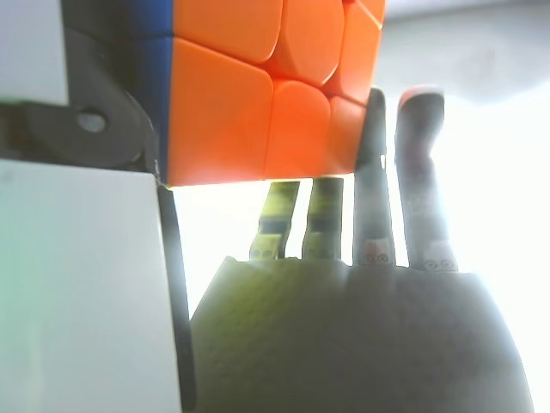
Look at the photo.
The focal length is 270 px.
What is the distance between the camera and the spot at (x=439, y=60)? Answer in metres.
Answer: Depth: 0.340 metres.
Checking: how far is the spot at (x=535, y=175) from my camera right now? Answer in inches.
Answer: 12.2 inches or so.
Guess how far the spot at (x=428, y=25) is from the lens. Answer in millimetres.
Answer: The camera is 340 millimetres from the spot at (x=428, y=25).
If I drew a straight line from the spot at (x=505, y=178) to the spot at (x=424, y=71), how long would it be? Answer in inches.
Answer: About 6.7 inches apart.
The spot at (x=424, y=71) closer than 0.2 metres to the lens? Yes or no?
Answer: No
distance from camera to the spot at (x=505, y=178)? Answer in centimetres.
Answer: It's 32.5 centimetres away.
